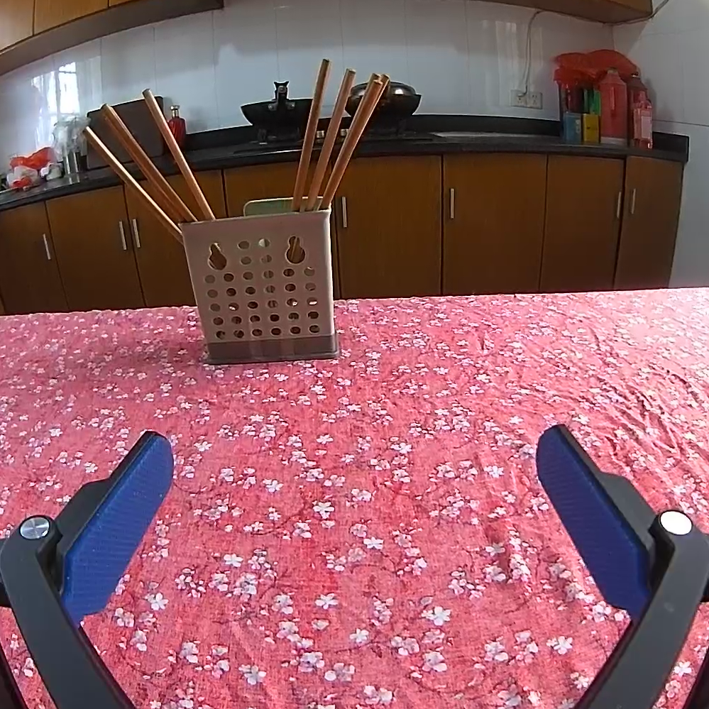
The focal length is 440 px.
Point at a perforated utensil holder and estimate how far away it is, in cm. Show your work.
Position in the image: (259, 270)
Edges: (195, 291), (332, 283)
Span in the image = √((332 - 195)² + (291 - 283)²) = 137 px
Real span ≈ 12.9 cm
Distance = focal length × real span / span in the image = 440 × 12.9 / 137 = 41.4 cm
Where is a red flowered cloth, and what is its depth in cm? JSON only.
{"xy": [358, 578], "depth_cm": 20.5}
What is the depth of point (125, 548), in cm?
7.7
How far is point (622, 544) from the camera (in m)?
0.061
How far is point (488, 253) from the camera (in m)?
1.609
